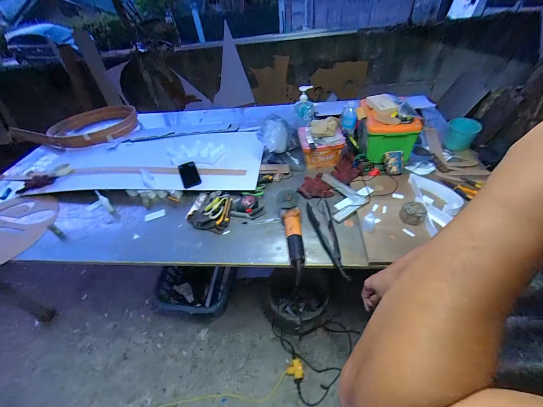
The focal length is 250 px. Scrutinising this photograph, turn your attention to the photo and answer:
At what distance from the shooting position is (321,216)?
0.933 metres

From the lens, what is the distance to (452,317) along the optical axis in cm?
16.2

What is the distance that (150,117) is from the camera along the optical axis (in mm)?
1703

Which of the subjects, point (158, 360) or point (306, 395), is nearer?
point (306, 395)

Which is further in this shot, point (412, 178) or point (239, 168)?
point (239, 168)

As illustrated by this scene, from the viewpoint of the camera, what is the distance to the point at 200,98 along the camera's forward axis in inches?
90.77

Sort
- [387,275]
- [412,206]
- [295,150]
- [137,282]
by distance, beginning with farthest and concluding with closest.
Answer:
[137,282], [295,150], [412,206], [387,275]

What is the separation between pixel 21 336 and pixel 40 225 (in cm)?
91.3

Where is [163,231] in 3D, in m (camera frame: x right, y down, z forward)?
(-0.418, 0.111, 0.971)

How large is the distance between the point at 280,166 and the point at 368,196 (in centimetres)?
41.3

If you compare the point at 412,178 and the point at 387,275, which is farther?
the point at 412,178

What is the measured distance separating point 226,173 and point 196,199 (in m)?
0.174

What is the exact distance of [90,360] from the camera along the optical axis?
1.377 metres

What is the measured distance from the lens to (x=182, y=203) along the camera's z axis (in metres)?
1.072

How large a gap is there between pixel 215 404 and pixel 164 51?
230.3cm

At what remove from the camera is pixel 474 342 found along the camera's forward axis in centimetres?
15.8

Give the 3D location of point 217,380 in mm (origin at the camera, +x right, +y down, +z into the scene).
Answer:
(-266, 876, 1236)

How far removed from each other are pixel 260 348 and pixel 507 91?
225.8 centimetres

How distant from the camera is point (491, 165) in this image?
5.136ft

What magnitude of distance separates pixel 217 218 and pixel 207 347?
0.817 metres

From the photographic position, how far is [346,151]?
43.62 inches

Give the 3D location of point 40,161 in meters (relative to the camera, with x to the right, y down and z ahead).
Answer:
(-1.267, -0.232, 1.371)

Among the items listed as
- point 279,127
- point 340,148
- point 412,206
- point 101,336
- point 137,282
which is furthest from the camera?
point 137,282
